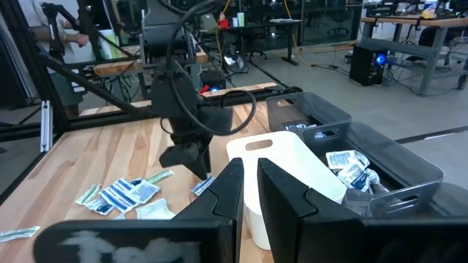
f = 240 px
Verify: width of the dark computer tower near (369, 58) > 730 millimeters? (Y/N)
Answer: N
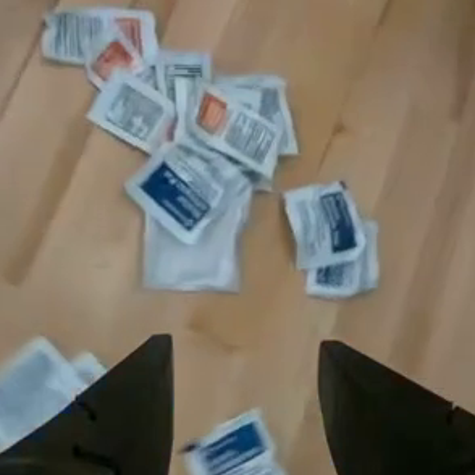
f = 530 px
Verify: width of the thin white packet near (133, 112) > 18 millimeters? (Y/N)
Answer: Y
